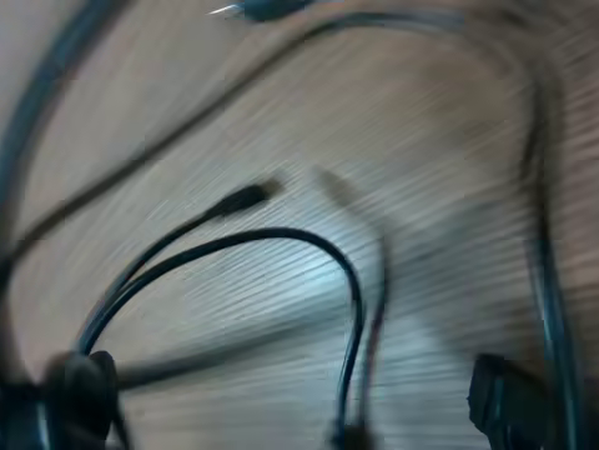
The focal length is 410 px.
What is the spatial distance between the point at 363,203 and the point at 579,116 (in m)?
0.06

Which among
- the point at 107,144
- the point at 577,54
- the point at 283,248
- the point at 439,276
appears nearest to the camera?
the point at 577,54

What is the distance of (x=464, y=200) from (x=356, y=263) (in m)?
0.04

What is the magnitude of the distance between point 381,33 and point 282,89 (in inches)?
1.94

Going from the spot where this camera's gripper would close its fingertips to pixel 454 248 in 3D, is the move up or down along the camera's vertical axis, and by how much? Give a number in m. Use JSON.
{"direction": "up", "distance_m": 0.028}

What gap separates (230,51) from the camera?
0.20 metres

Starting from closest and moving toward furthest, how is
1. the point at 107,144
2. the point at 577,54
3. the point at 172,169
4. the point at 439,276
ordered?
the point at 577,54 → the point at 439,276 → the point at 172,169 → the point at 107,144

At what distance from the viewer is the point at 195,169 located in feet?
0.71

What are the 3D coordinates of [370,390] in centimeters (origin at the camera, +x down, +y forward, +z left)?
(5.3, 12.8, -2.2)

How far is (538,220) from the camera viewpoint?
9.6 cm

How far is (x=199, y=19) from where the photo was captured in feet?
0.73

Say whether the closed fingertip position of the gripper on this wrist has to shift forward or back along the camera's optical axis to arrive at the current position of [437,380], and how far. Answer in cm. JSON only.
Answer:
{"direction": "forward", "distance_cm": 1.7}

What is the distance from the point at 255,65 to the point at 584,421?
0.558 ft

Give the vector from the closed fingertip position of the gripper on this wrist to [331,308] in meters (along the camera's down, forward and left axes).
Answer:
(-0.006, 0.047, -0.011)

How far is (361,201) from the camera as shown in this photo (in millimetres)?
135

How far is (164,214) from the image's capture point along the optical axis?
24.1 cm

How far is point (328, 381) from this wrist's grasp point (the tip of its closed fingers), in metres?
0.05

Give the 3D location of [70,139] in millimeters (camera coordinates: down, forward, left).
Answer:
(-85, 399, 227)

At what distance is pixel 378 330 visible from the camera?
0.417ft

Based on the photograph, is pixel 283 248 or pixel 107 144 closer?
pixel 283 248

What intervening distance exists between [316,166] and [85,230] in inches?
10.99

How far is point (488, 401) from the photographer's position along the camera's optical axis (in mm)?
91

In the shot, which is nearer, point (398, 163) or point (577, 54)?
point (577, 54)

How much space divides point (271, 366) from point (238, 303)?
0.108 ft

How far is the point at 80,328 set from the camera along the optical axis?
346 mm

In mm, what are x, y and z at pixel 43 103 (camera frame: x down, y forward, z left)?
(-152, 502, 321)
